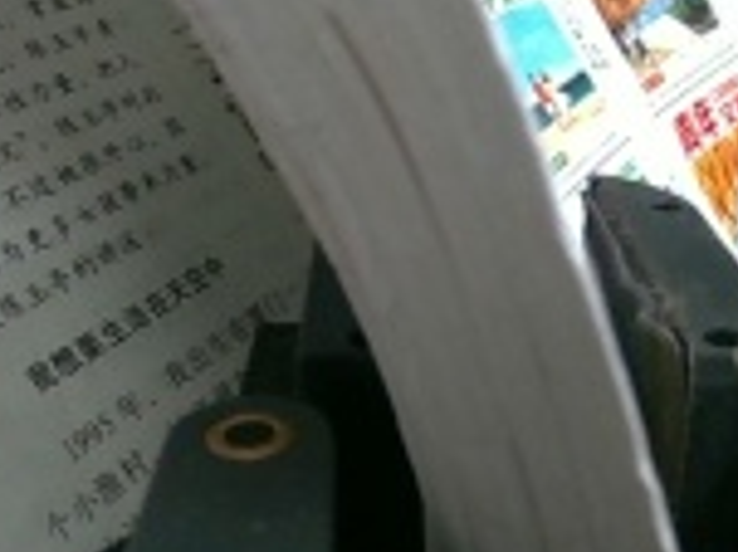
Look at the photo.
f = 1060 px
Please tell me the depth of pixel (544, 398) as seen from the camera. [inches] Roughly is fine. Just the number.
3

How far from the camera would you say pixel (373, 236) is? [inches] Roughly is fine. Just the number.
3

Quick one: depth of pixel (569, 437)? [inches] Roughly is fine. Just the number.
3

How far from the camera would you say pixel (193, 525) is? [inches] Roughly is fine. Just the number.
3

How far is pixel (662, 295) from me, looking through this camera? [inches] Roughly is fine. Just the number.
3

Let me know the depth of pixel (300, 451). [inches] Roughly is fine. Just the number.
3

